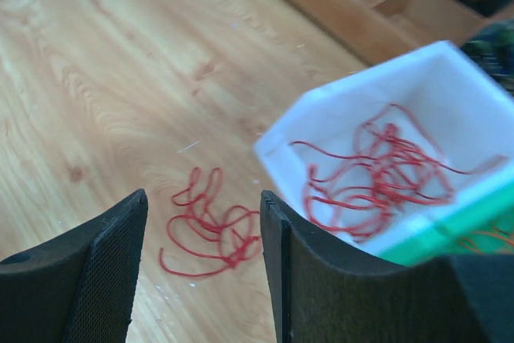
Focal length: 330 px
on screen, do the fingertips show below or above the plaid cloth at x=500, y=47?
below

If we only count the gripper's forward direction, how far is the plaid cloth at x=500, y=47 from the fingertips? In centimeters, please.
18.4

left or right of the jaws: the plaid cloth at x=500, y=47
right

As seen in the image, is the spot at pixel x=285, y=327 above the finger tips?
no

